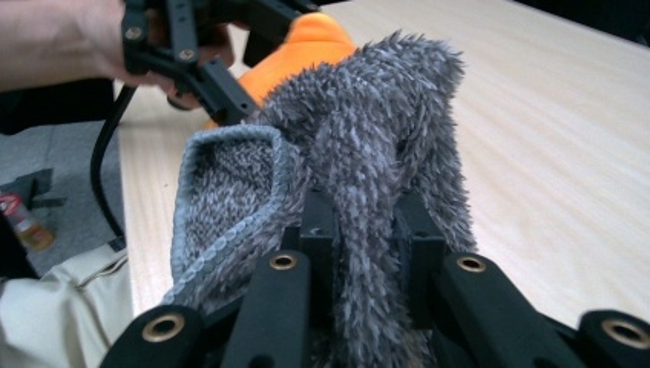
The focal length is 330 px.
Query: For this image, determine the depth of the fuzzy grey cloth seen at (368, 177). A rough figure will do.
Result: 3 in from the camera.
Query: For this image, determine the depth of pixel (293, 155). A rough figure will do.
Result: 4 in from the camera.
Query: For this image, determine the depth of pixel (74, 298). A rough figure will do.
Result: 11 in from the camera.
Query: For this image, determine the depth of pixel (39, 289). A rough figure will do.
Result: 12 in from the camera.
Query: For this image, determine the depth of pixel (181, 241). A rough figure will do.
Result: 4 in from the camera.
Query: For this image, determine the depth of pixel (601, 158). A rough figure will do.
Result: 11 in from the camera.
